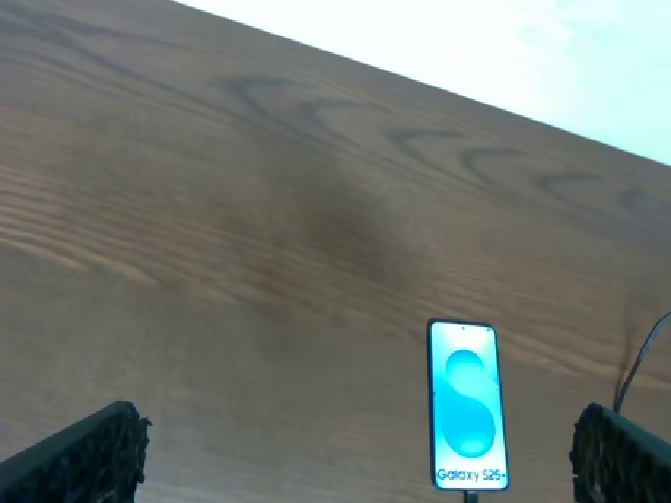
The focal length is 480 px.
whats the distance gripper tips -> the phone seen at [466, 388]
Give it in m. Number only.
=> 0.396
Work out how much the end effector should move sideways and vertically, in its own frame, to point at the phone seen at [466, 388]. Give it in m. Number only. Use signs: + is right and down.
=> [0.101, 0.244]
